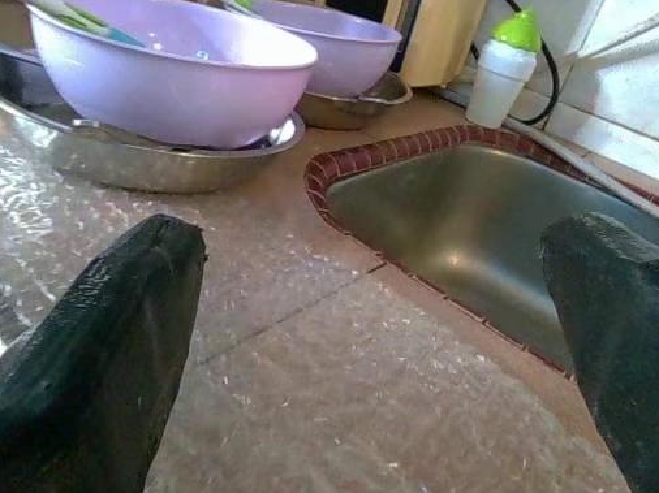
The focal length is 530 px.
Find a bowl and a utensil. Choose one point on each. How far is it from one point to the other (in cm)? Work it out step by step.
Bowl: at (168, 95), depth ≈ 22.6 cm
Utensil: at (102, 154), depth ≈ 22.4 cm
Difference in the image plane ≈ 3.8 cm
Depth difference = 22.6 − 22.4 = 0.2 cm
Straight-line distance = √(difference in the image plane² + depth difference²) = √(3.8² + 0.2²) = 3.8 cm
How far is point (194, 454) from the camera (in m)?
0.136
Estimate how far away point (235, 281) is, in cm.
20.5
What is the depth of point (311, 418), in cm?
15.5
